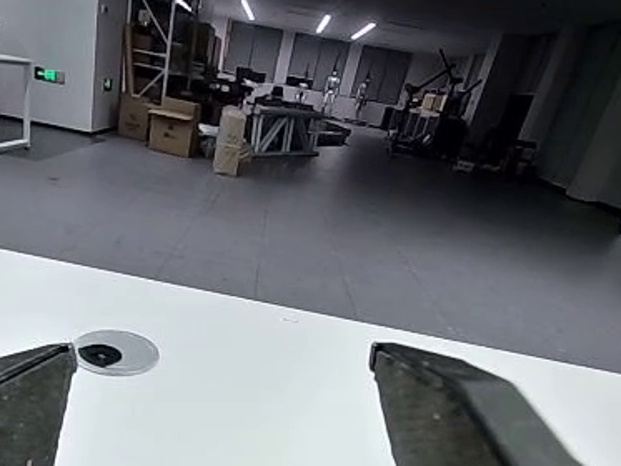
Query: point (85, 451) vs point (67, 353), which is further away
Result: point (85, 451)
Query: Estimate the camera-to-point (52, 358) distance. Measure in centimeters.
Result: 8.3
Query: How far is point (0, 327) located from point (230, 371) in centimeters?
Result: 15.9
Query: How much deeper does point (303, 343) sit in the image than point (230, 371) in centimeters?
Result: 6.5
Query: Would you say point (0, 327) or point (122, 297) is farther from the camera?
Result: point (122, 297)
